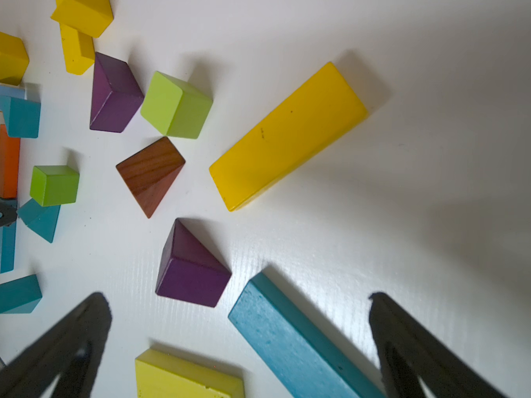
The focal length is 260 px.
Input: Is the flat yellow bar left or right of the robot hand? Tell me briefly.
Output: Should be left.
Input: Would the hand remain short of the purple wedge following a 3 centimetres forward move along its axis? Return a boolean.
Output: True
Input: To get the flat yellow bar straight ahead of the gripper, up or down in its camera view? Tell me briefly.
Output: Nudge it down.
